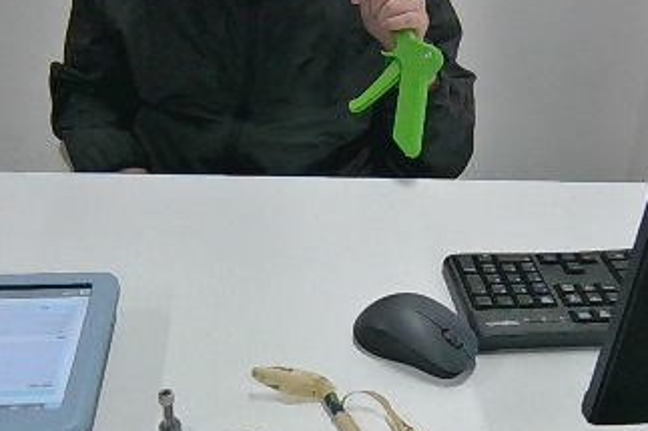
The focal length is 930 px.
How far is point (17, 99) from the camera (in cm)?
220.1
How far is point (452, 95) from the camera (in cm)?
123.7
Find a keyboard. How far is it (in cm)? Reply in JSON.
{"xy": [524, 301], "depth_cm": 81.5}
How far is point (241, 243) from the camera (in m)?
0.911
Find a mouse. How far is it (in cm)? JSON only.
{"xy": [410, 327], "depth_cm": 75.4}
